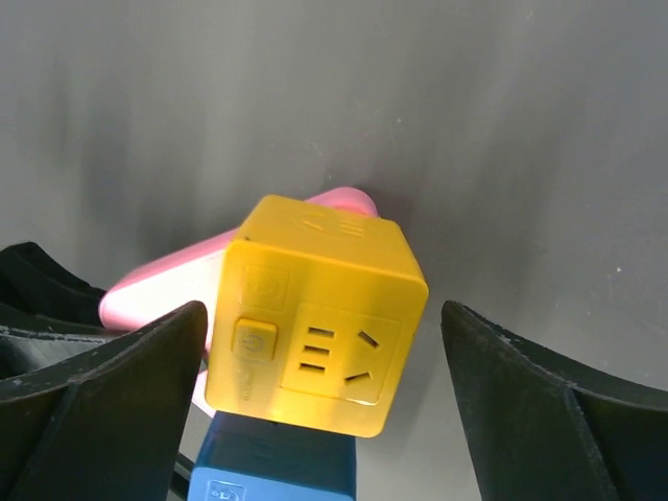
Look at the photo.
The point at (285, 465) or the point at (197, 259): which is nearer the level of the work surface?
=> the point at (197, 259)
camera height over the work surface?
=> 18.6cm
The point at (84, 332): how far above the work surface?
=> 8.3cm
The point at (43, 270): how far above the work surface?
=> 6.5cm
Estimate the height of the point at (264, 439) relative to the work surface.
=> 7.6cm
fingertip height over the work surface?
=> 6.1cm
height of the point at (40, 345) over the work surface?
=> 9.8cm
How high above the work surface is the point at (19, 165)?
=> 0.0cm
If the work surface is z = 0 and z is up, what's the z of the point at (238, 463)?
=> 8.9cm
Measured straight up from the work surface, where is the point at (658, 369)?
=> 0.0cm
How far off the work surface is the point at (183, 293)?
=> 5.9cm
